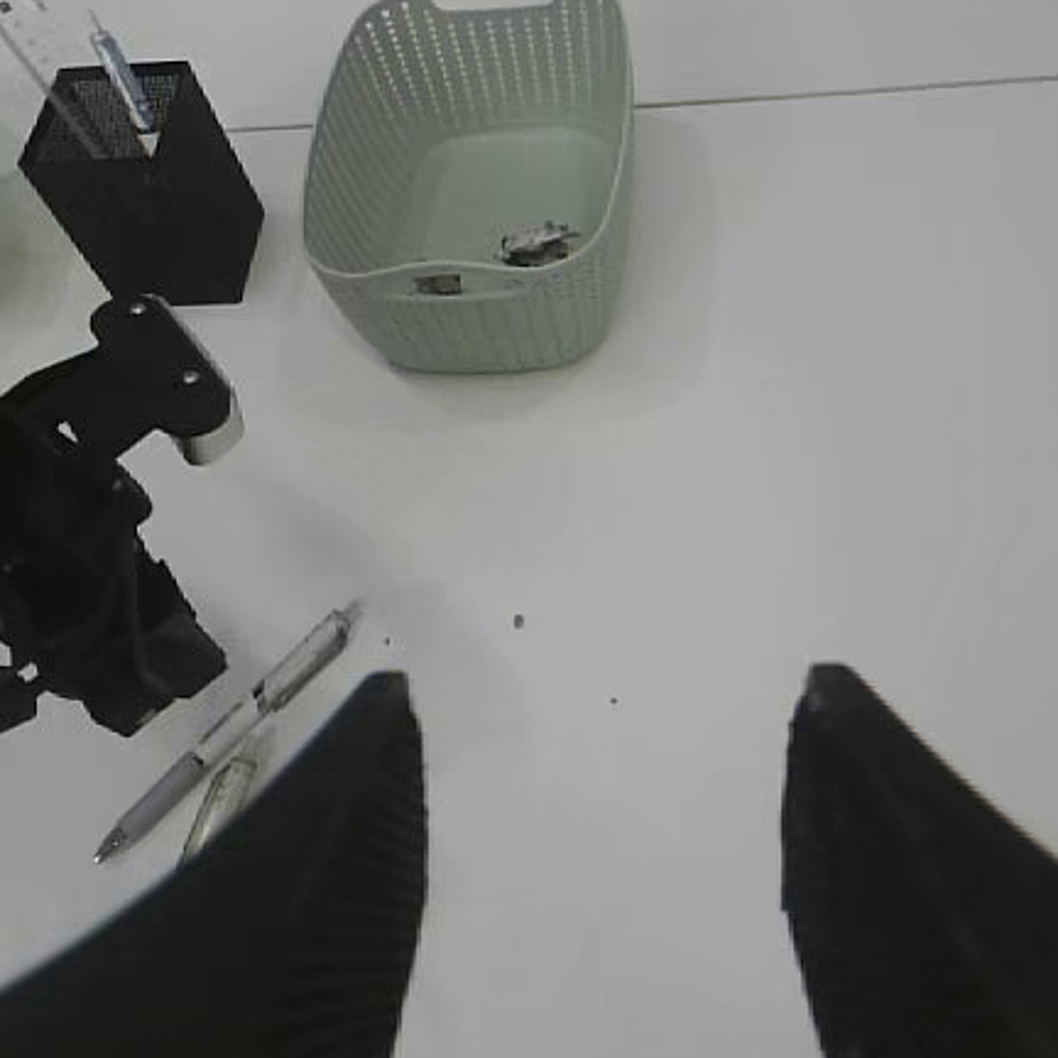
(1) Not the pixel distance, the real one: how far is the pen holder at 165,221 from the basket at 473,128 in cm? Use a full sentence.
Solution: A string stretched from the pen holder at 165,221 to the basket at 473,128 would measure 19.2 cm.
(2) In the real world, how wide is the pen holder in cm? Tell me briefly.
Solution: The width of the pen holder is 9.6 cm.
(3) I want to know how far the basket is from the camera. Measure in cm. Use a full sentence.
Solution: Relative to the camera, the basket sits at a depth of 71.6 cm.
